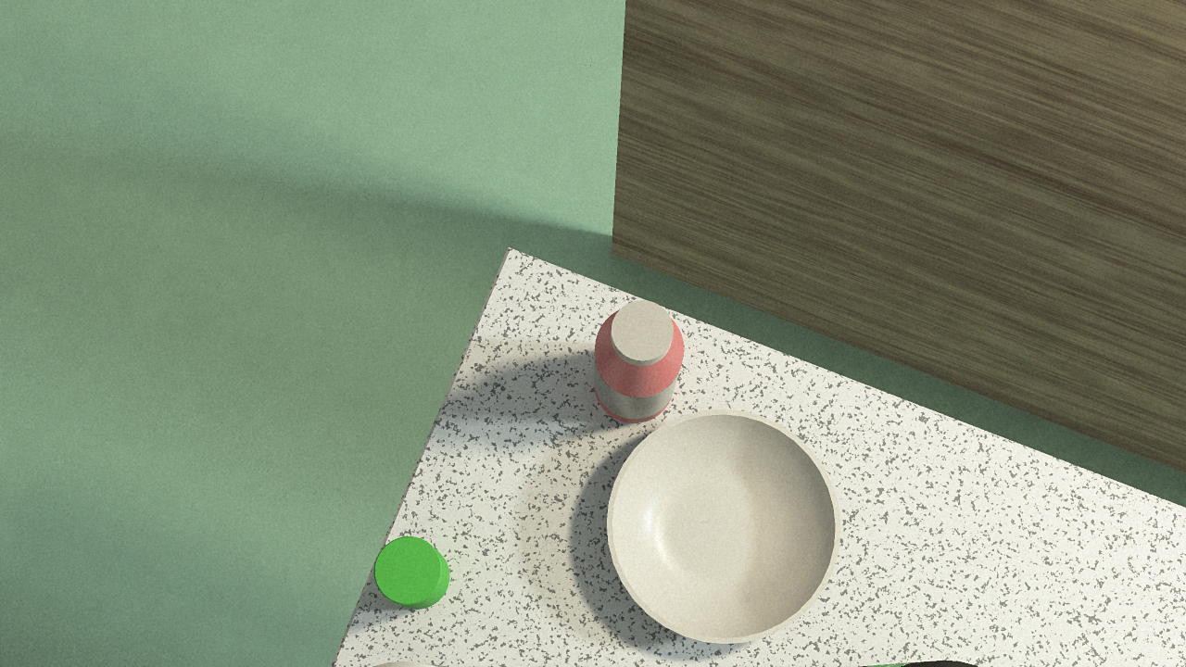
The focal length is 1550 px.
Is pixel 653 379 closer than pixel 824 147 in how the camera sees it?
Yes

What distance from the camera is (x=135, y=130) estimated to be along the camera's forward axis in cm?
171.3

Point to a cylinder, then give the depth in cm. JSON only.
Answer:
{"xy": [411, 572], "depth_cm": 80.9}

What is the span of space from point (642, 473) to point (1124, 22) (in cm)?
36.0

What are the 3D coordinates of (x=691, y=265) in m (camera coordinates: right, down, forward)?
(0.102, -0.070, 1.609)

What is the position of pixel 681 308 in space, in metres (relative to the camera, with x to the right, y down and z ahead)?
(0.095, -0.026, 1.671)

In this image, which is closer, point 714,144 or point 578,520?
point 578,520

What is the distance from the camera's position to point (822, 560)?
83.8 centimetres

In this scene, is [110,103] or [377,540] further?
[110,103]

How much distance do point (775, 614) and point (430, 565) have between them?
186 mm

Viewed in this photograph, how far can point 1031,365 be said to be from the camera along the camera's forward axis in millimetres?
1486

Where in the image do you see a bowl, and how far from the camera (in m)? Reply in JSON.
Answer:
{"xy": [724, 526], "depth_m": 0.861}

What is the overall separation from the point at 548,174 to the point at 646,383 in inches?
37.40

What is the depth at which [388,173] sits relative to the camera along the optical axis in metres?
1.703

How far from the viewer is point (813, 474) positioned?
2.779ft

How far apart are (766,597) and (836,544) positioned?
4.9 centimetres

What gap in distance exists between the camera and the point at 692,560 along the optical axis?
0.856 metres

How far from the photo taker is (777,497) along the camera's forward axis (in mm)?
863

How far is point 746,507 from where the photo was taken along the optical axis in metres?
0.863
